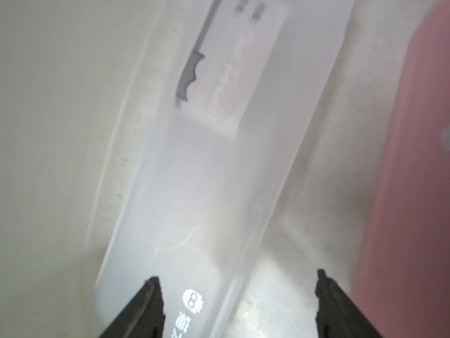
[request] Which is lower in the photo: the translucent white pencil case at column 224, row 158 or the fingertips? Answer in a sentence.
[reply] The fingertips are lower in the photo.
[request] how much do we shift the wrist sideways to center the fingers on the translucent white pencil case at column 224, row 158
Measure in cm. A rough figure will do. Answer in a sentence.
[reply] The lateral move that lines the hand up with the translucent white pencil case at column 224, row 158 is 1 centimetre to the left.
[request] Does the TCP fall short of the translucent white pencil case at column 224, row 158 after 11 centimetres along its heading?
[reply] No
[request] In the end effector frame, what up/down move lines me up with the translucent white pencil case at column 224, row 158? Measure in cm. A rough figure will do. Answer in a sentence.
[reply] The gripper's vertical error to the translucent white pencil case at column 224, row 158, expressed in its own frame, is 3 centimetres up.
